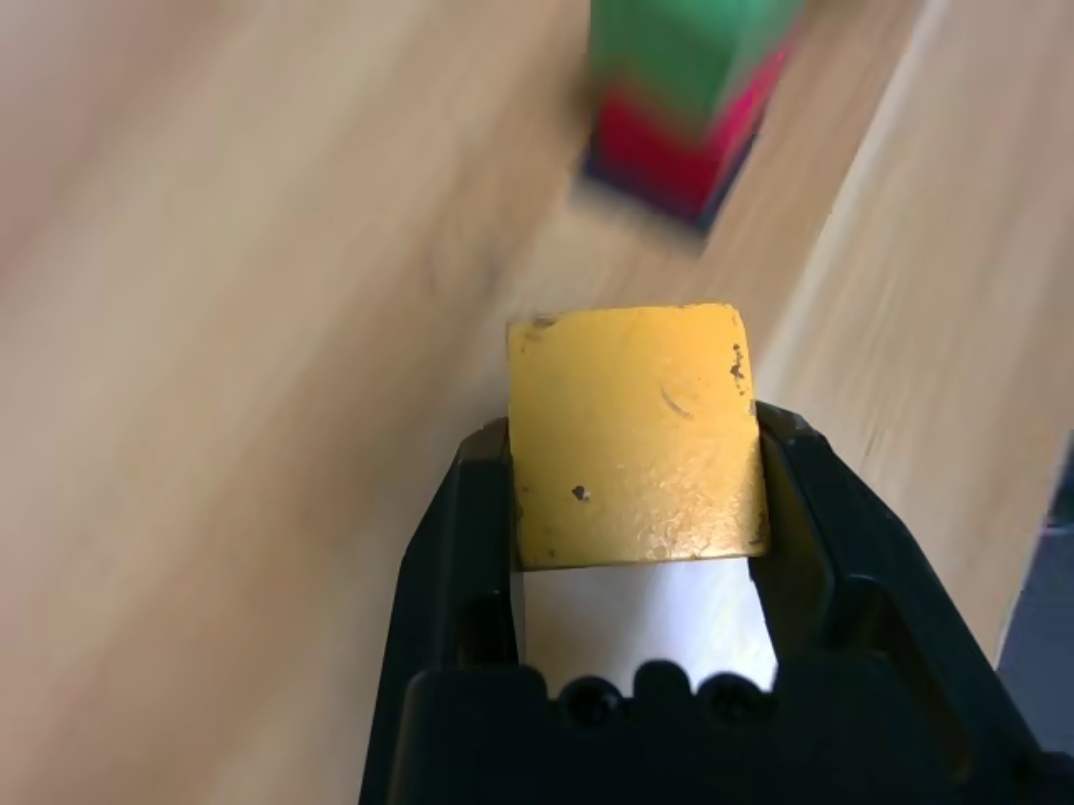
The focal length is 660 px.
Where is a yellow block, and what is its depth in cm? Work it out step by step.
Pixel: (635, 440)
Edge pixels: (627, 308), (644, 561)
Size in the image = √((644 - 627)² + (561 - 308)²) = 254 px
Actual size ≈ 4.1 cm
Depth = focal length × actual size / size in the image = 660 × 4.1 / 254 = 10.7 cm
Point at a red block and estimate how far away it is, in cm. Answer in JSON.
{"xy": [683, 171], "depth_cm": 20.8}
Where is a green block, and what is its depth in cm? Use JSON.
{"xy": [688, 51], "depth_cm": 17.1}
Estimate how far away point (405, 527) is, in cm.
19.9
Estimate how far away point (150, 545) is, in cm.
19.8
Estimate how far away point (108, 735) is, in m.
0.184
